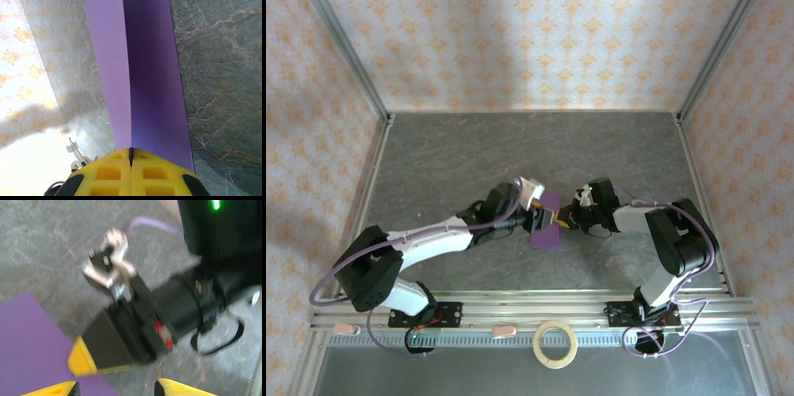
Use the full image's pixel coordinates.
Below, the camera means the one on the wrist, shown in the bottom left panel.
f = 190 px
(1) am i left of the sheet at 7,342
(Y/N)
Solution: N.
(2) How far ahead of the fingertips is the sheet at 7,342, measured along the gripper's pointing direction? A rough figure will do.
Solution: 10 centimetres more.
